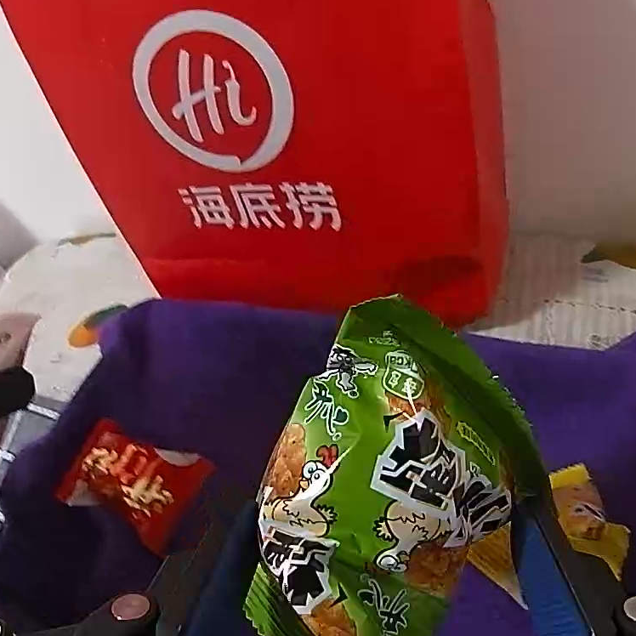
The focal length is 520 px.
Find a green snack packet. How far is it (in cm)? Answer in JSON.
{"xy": [402, 455], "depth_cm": 9.1}
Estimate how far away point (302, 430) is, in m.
0.097
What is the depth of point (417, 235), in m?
0.240
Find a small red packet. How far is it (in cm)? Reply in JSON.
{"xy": [143, 482], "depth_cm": 23.6}
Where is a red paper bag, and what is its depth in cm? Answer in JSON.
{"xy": [256, 29], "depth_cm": 16.8}
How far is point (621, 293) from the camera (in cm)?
29.8
